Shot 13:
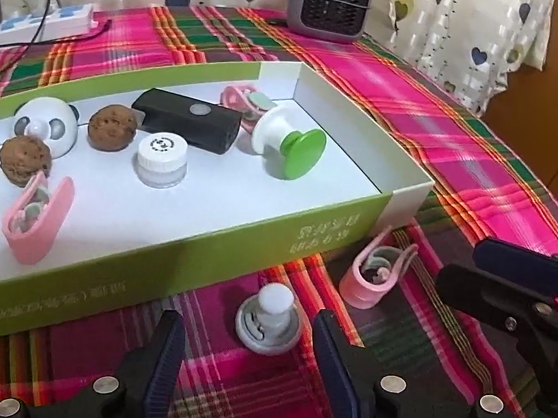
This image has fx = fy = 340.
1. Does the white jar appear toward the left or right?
Left
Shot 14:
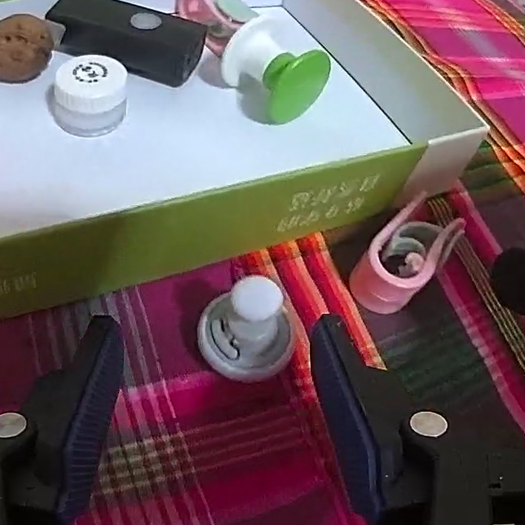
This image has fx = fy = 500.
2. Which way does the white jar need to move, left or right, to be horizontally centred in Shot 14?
Right
